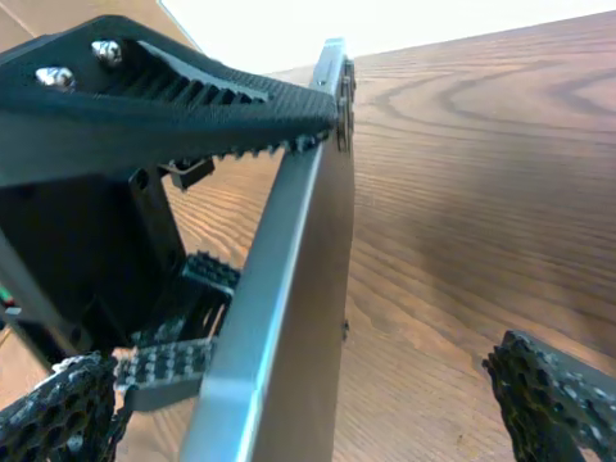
Prompt: Need depth of the surface at column 134, row 258 from the camera.
Options: 15.5 cm | 8.7 cm
Response: 15.5 cm

Prompt: What depth would a depth sensor at the camera report for the surface at column 82, row 229?
Options: 3.7 cm | 6.8 cm | 12.4 cm | 22.7 cm
Response: 12.4 cm

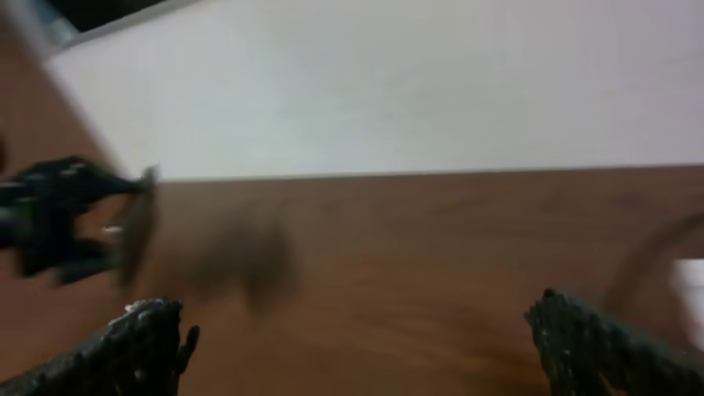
Prompt: Need depth of the surface at column 517, row 261 from the camera.
Options: 71.2 cm | 40.9 cm
Response: 40.9 cm

Prompt: What depth would a depth sensor at the camera report for the surface at column 56, row 185?
Options: 63.8 cm | 31.8 cm
Response: 31.8 cm

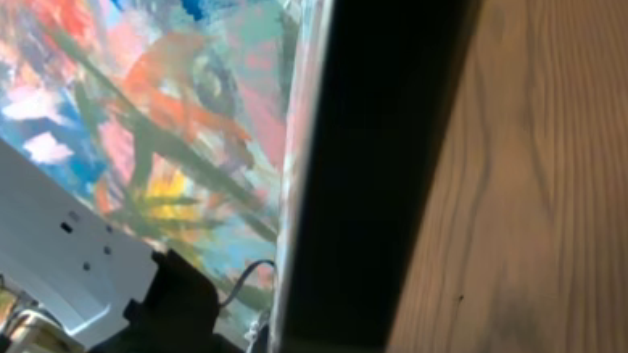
Prompt: Need depth of the surface at column 522, row 102 from the camera.
Options: 26.4 cm | 14.4 cm | 48.5 cm | 7.8 cm
Response: 48.5 cm

Prompt: What depth would a depth sensor at the camera report for the surface at column 541, row 284?
Options: 18.4 cm | 10.0 cm | 33.9 cm
Response: 33.9 cm

